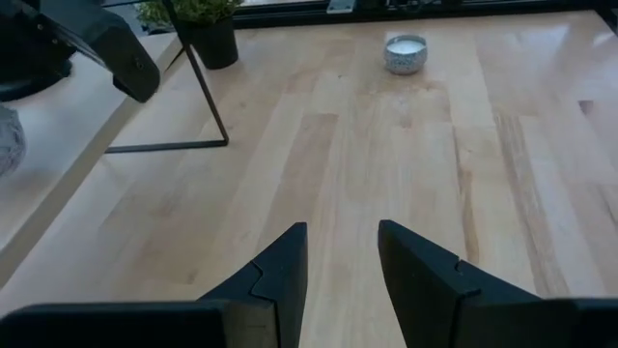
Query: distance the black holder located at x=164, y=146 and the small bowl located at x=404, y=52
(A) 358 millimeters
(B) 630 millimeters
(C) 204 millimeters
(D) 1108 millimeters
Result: (A)
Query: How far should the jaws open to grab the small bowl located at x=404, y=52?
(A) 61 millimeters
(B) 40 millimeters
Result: (A)
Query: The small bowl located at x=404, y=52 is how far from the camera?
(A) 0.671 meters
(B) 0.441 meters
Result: (B)
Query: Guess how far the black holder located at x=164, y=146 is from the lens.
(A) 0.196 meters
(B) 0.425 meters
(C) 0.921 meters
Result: (B)
